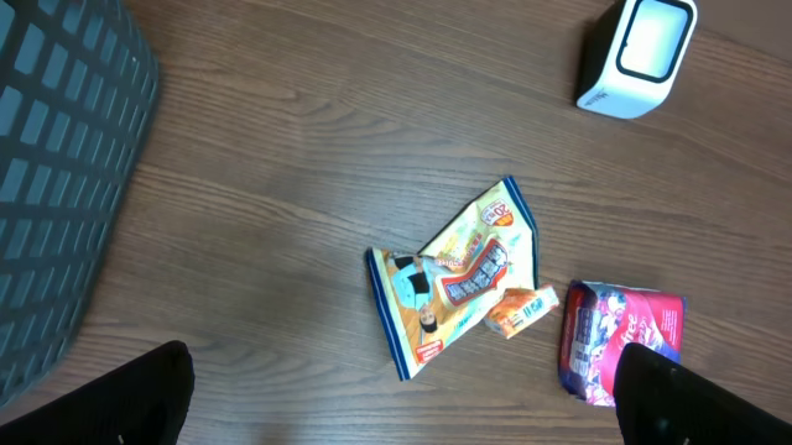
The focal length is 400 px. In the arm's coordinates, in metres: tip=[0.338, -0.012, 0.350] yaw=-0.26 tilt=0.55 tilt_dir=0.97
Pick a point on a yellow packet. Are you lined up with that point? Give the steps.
Yellow packet: pixel (441, 286)
Where the gripper would land: (333, 271)
Offset right in the picture ~ 0.109 m
Offset up in the picture ~ -0.013 m
Picture right, in the arm's axes = (cos(yaw), sin(yaw)) = (cos(-0.26), sin(-0.26)) = (0.966, -0.257)
Picture up, in the arm's axes = (-sin(yaw), cos(yaw)) = (0.257, 0.966)
Move = offset right * picture right + offset up * picture up = 0.109 * (0.966, -0.257) + (-0.013) * (0.257, 0.966) = (0.102, -0.041) m
New position = tip + move = (0.338, -0.012) + (0.102, -0.041) = (0.440, -0.053) m
Length of the move = sqrt(0.102**2 + (-0.041)**2) = 0.110 m
Lined up (within 0.02 m)? 0.110 >= 0.02, so no
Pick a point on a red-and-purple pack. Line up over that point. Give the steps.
Red-and-purple pack: pixel (616, 315)
Where the gripper would land: (333, 271)
Offset right in the picture ~ 0.306 m
Offset up in the picture ~ -0.047 m
Picture right, in the arm's axes = (cos(yaw), sin(yaw)) = (cos(-0.26), sin(-0.26)) = (0.966, -0.257)
Picture up, in the arm's axes = (-sin(yaw), cos(yaw)) = (0.257, 0.966)
Move = offset right * picture right + offset up * picture up = 0.306 * (0.966, -0.257) + (-0.047) * (0.257, 0.966) = (0.284, -0.124) m
New position = tip + move = (0.338, -0.012) + (0.284, -0.124) = (0.622, -0.136) m
Length of the move = sqrt(0.284**2 + (-0.124)**2) = 0.310 m
Lined up before moving (within 0.02 m)? 0.310 >= 0.02, so no
